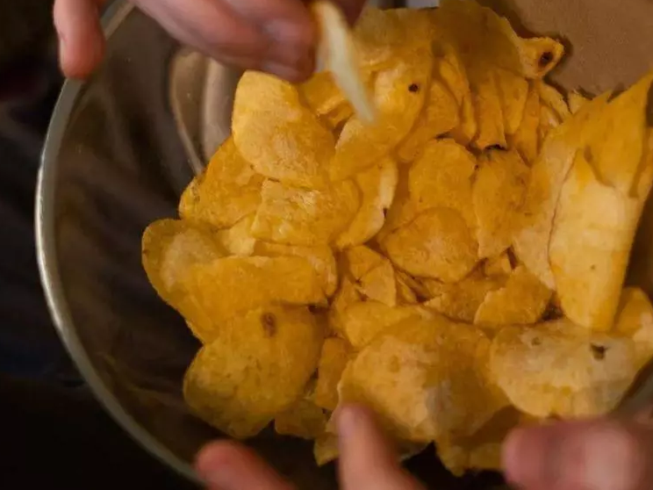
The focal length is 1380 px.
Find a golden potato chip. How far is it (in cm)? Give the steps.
Location: (549, 190)
Edges: (526, 266), (596, 100)
Apparent span = √((596 - 526)² + (266 - 100)²) = 180 px
Physical span ≈ 5.8 cm
Depth = focal length × physical span / apparent span = 1380 × 5.8 / 180 = 44.5 cm
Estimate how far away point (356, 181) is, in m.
0.457
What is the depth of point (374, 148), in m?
0.449
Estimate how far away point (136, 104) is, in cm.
47.8
